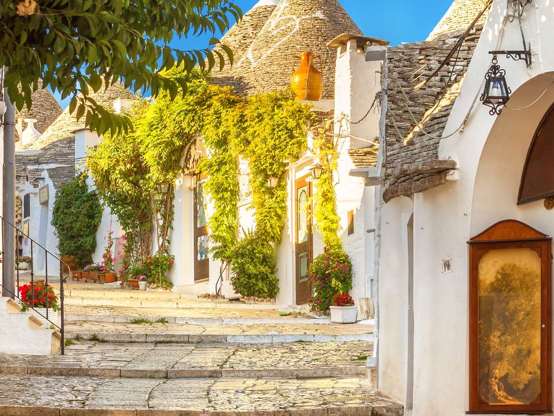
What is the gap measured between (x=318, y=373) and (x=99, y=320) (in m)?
5.26

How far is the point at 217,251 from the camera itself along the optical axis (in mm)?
24311

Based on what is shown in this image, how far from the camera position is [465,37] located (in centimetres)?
1020

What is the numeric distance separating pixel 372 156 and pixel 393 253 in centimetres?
697

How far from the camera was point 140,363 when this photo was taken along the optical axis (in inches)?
536

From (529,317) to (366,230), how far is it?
862 cm

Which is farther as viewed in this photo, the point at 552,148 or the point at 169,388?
the point at 169,388

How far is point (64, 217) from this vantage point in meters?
33.8

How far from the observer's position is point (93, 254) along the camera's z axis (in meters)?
33.3

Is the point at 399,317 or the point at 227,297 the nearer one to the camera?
the point at 399,317

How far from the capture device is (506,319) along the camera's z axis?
8.97 m

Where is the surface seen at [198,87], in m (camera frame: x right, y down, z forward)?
(-1.72, -2.65, 24.18)

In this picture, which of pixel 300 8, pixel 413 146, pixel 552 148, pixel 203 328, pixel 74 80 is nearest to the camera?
pixel 74 80

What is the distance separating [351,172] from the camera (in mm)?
12153

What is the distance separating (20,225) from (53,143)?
13.0ft

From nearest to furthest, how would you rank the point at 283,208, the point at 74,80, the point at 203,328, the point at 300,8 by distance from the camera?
the point at 74,80
the point at 203,328
the point at 283,208
the point at 300,8

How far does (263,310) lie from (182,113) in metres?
6.46

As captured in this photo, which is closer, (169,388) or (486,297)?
(486,297)

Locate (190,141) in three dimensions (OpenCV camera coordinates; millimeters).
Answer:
(-2099, -1618, 26715)

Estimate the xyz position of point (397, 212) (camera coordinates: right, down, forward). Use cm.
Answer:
(130, 4, 1186)

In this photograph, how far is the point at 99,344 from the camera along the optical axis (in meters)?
15.5

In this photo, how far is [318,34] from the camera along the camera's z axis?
25855 mm

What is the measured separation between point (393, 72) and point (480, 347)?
13.8ft
